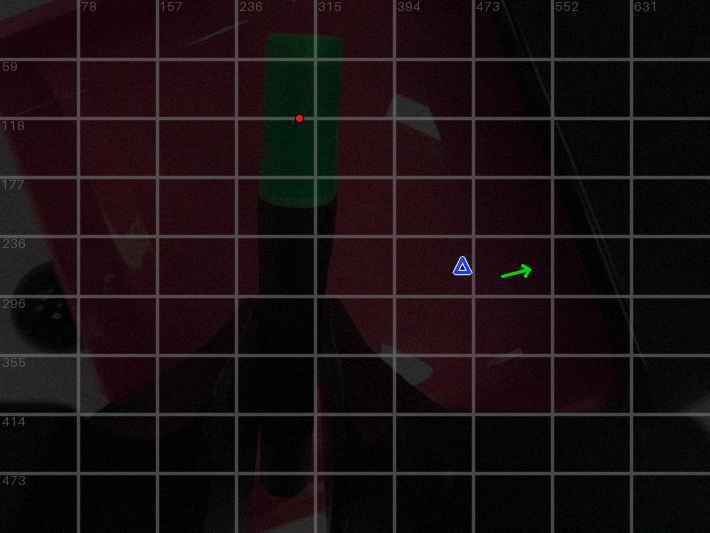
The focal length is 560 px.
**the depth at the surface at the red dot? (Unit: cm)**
10.0 cm

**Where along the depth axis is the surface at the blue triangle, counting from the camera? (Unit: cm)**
19.7 cm

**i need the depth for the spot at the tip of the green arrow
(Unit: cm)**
19.1 cm

